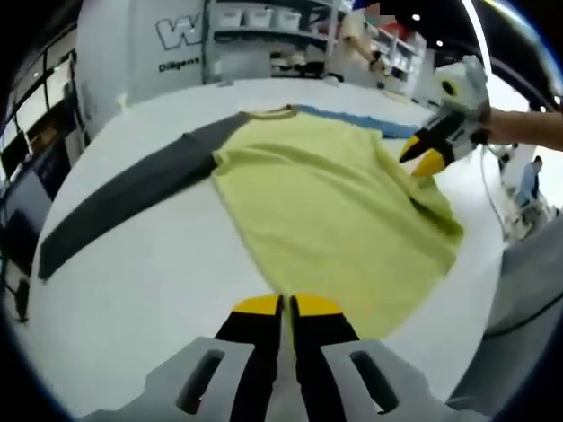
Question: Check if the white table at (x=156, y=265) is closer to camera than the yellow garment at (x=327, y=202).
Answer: yes

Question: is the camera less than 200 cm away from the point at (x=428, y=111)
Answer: yes

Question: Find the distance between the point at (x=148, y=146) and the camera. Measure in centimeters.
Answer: Somewhere near 27 cm.

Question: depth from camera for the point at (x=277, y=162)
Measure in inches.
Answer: The point at (x=277, y=162) sits about 9 in away.

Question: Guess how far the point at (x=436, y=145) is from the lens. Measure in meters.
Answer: I'd estimate 0.18 m.

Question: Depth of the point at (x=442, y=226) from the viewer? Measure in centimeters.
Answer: Roughly 18 cm from the viewpoint.

